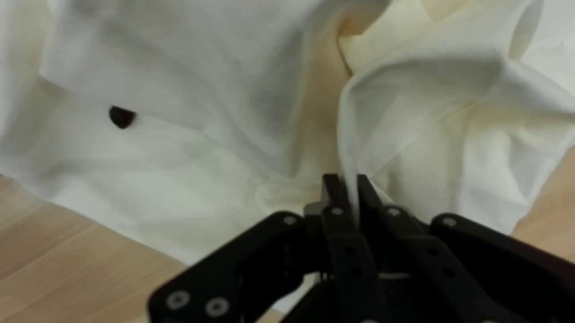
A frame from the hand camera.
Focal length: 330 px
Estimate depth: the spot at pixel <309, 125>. 0.193 meters
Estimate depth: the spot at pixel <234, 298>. 0.084 meters
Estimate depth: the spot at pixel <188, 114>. 0.184 meters
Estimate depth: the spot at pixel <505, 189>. 0.200 meters
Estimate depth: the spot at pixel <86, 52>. 0.162 meters
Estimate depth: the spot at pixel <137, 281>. 0.237 meters
